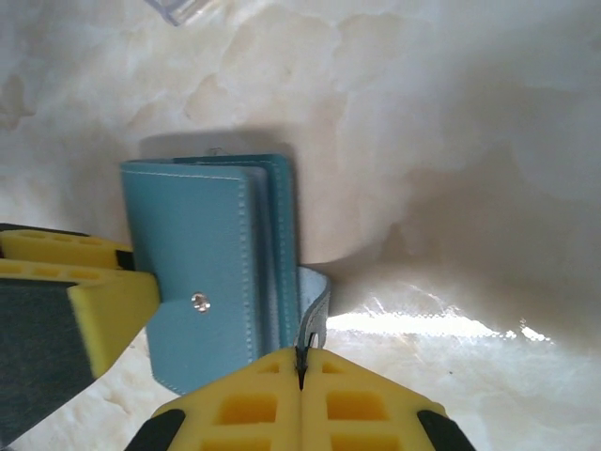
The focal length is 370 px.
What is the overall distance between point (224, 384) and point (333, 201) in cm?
7.3

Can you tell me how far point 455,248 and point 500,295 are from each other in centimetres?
1.8

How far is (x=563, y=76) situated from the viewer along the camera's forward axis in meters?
0.089

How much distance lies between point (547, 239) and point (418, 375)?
0.061 meters

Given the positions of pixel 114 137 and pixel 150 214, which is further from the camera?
pixel 114 137

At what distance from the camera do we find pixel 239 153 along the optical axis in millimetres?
142

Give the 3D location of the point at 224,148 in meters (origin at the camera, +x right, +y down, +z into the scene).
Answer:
(-0.030, -0.032, 0.145)

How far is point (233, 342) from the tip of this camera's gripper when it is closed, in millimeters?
53

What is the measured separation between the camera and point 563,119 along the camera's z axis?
91 mm

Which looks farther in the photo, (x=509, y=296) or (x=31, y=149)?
(x=31, y=149)

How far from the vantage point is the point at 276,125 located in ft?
0.431

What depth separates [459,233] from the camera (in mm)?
109

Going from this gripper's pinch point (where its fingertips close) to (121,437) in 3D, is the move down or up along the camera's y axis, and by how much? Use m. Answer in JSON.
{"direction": "down", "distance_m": 0.102}

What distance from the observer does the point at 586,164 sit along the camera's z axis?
9.1cm

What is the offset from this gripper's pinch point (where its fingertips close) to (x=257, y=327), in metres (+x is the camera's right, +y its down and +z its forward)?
(-0.016, -0.001, 0.038)

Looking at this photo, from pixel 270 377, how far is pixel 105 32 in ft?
0.553

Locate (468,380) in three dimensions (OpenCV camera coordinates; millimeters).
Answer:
(54, 48, 118)

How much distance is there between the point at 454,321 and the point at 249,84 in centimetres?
10.7

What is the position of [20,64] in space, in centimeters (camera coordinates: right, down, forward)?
(-15.5, -9.2, 20.3)

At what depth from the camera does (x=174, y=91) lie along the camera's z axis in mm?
152

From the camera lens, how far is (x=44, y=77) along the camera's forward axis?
19.4 cm

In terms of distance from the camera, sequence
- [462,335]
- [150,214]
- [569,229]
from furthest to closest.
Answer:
[150,214]
[462,335]
[569,229]

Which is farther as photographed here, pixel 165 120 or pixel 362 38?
pixel 165 120

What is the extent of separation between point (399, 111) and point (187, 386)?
0.142m

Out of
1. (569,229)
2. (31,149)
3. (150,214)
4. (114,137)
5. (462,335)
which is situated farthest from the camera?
(31,149)

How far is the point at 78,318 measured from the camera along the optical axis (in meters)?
0.123

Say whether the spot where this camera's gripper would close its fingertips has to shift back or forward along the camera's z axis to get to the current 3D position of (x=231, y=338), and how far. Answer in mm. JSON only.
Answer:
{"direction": "forward", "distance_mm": 45}
